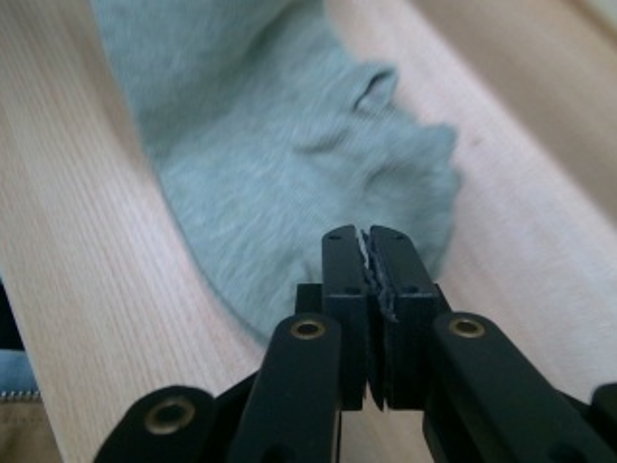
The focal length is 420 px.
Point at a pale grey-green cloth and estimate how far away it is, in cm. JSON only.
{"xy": [290, 155], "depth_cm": 13.1}
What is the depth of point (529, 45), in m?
0.144
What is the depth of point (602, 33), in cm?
14.1
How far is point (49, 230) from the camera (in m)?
0.145
